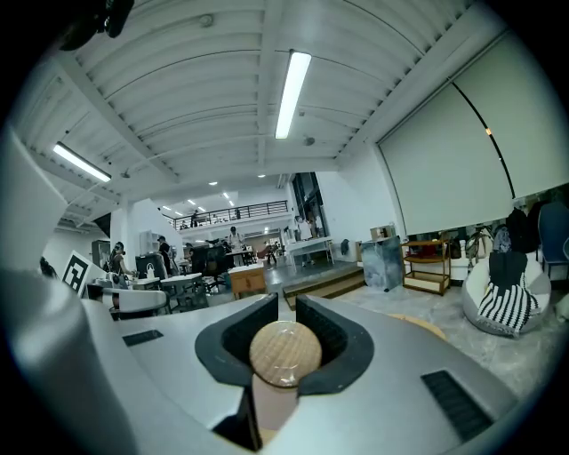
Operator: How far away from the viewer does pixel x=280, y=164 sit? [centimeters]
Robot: Roughly 290.8 centimeters
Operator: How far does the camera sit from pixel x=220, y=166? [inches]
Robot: Roughly 102.5 inches
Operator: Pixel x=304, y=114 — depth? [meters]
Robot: Roughly 1.730 meters
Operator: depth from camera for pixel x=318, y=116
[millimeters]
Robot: Roughly 1808 millimeters
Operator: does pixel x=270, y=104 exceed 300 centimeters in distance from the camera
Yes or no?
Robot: No
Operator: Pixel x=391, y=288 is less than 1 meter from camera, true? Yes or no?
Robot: No
